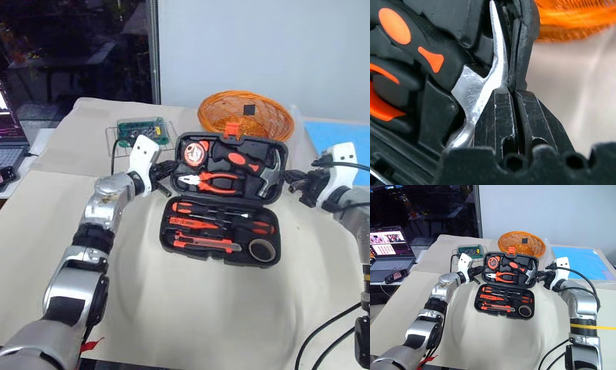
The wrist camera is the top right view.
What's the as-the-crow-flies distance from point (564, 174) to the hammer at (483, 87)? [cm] The straight-line distance between point (564, 174) and the hammer at (483, 87) is 7.5 cm.
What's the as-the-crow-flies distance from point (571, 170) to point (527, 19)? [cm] The straight-line distance between point (571, 170) and point (527, 19) is 7.7 cm.
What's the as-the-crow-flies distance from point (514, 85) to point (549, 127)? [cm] The straight-line distance between point (514, 85) and point (549, 127) is 4.3 cm.
